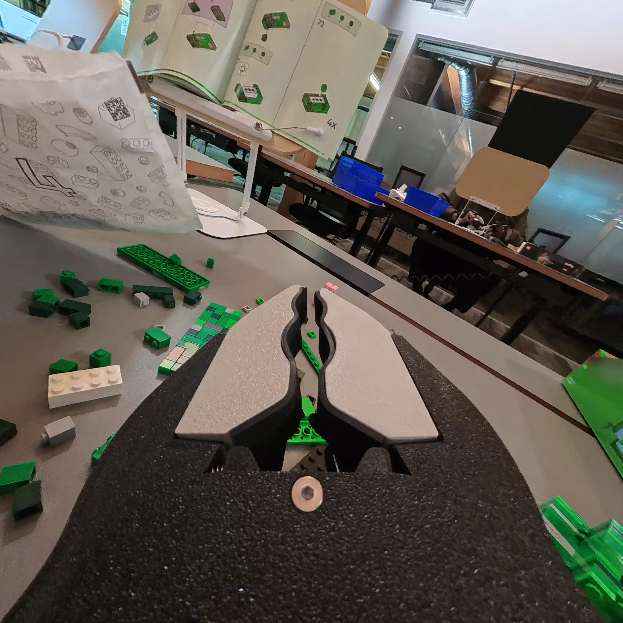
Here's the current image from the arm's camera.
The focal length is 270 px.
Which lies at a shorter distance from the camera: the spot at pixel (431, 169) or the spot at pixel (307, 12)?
the spot at pixel (307, 12)
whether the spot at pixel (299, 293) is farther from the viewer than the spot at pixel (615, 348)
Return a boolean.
false
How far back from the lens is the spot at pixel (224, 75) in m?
0.39 meters
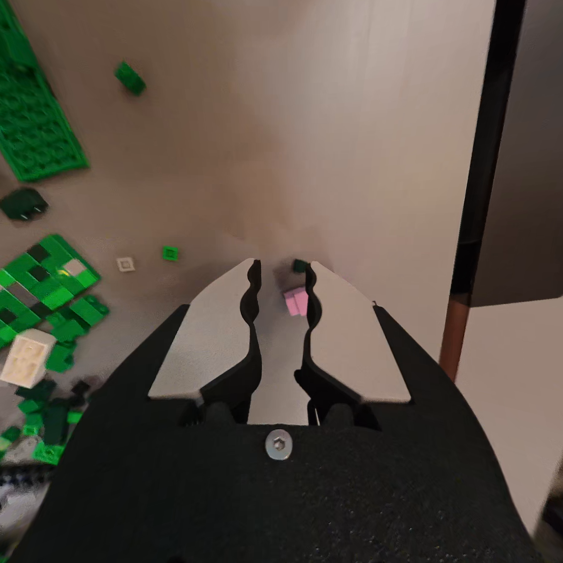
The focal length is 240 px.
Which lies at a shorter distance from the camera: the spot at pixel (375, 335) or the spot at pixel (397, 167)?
the spot at pixel (375, 335)
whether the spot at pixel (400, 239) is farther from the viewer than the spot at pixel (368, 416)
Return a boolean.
true
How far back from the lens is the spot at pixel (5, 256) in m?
0.13 meters
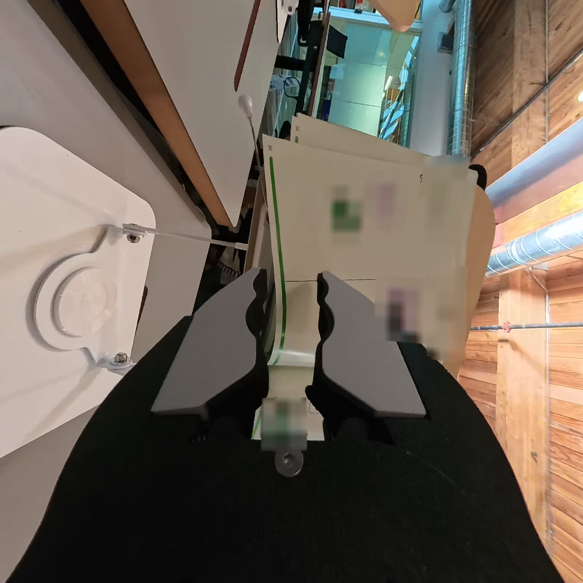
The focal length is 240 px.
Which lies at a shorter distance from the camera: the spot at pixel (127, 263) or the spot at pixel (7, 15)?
the spot at pixel (7, 15)
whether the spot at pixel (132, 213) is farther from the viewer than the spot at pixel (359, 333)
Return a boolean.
true
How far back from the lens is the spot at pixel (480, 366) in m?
3.20 meters
